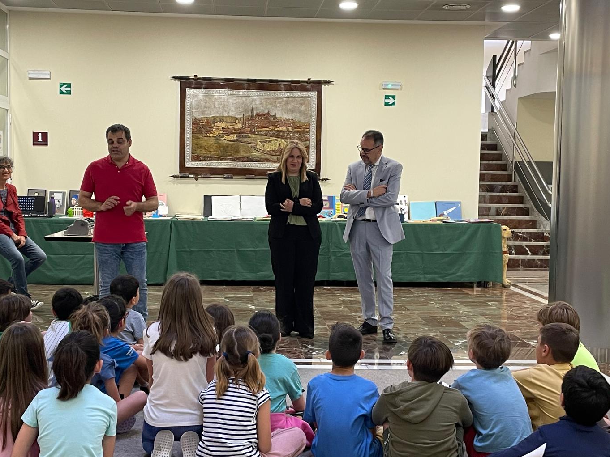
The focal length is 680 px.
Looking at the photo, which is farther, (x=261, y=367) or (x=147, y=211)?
(x=147, y=211)

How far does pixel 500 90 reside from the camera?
1416cm

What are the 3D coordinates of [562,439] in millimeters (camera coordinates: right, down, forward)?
(862, 707, 2324)

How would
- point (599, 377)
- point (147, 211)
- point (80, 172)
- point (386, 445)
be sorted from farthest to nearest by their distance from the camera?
point (80, 172) → point (147, 211) → point (386, 445) → point (599, 377)

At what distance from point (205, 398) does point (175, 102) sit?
20.7ft

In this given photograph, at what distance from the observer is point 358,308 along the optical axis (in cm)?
684

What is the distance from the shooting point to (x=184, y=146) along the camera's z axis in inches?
335

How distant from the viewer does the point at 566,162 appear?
5193mm

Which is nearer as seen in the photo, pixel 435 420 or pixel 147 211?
pixel 435 420

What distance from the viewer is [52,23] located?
27.1 ft

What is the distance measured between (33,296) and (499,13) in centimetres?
618

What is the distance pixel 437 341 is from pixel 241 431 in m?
0.85

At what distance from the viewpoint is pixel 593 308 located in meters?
5.10

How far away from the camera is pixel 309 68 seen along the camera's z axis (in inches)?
340

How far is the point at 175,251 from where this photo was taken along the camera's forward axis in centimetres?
781

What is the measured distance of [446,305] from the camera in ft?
23.4

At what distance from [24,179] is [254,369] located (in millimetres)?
6647

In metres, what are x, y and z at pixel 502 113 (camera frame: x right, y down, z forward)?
(3.50, -2.04, 12.18)

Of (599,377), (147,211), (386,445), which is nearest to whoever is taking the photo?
(599,377)

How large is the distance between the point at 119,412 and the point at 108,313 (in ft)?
1.56

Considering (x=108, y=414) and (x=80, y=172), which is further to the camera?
(x=80, y=172)

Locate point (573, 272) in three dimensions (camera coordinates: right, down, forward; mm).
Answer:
(2002, 325, 5163)

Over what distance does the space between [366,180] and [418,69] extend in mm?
3806
